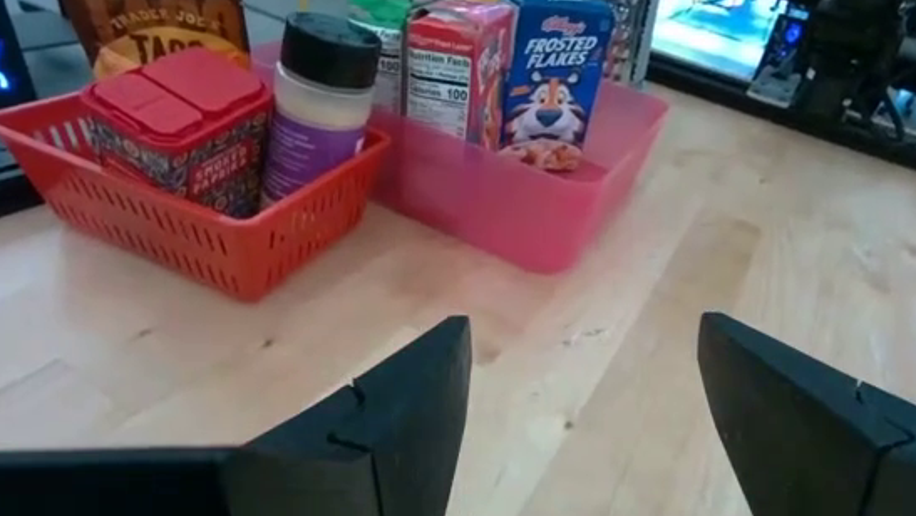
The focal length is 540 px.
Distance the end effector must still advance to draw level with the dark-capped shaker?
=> 0.169 metres
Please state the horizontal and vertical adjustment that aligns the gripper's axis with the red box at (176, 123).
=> 0.160 metres left and 0.024 metres up
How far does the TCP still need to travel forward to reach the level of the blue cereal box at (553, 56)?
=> 0.293 metres
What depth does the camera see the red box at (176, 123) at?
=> 0.226 metres
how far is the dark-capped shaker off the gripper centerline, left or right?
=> 0.113 metres left
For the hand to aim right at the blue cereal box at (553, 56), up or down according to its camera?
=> Up
